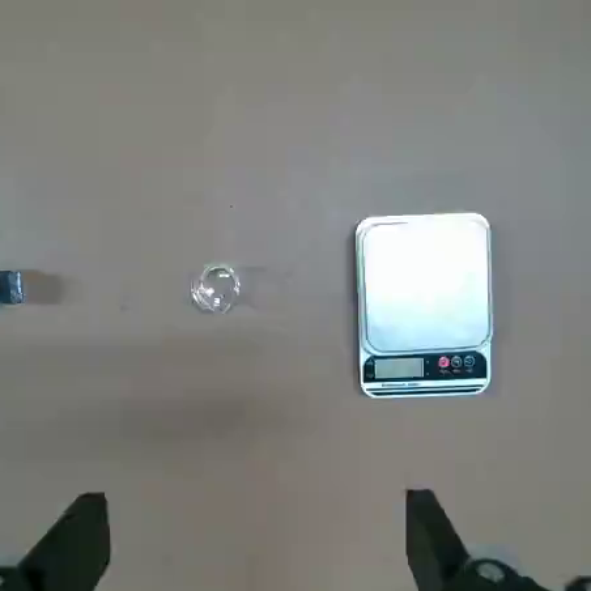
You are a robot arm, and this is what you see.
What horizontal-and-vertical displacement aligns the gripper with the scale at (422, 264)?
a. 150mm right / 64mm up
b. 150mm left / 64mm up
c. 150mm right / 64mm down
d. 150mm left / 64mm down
a
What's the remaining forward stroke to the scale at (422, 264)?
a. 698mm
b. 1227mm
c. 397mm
c
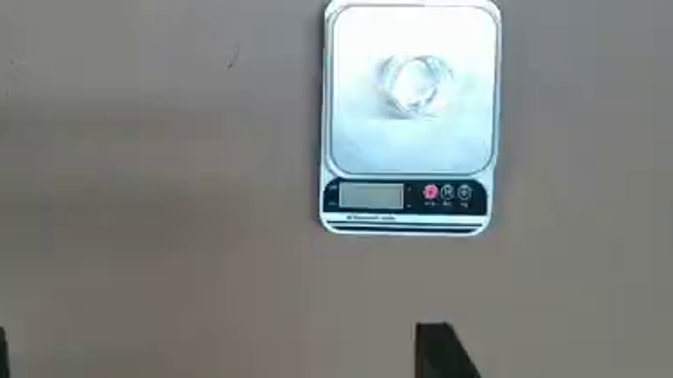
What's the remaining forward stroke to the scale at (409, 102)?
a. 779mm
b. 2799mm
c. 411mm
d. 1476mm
c
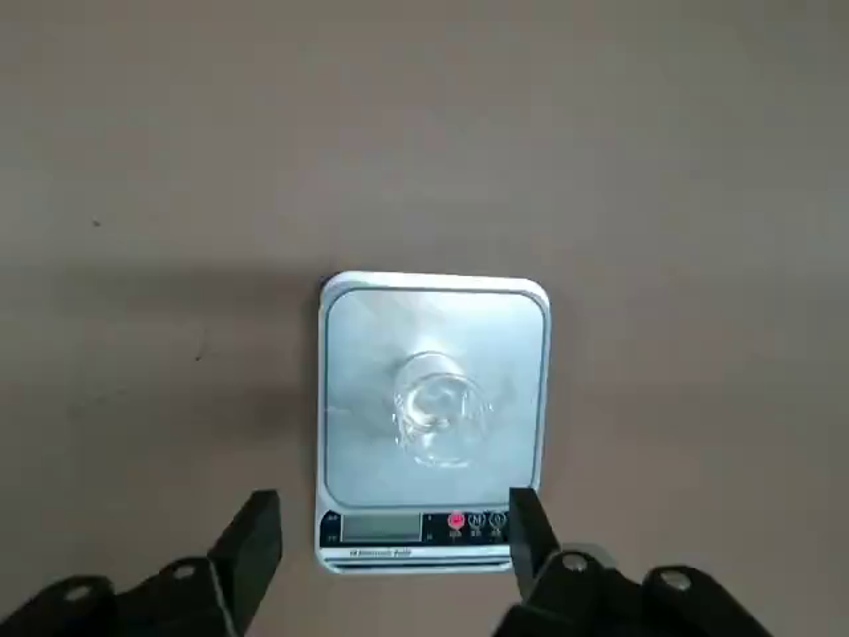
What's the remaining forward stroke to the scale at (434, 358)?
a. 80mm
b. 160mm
b
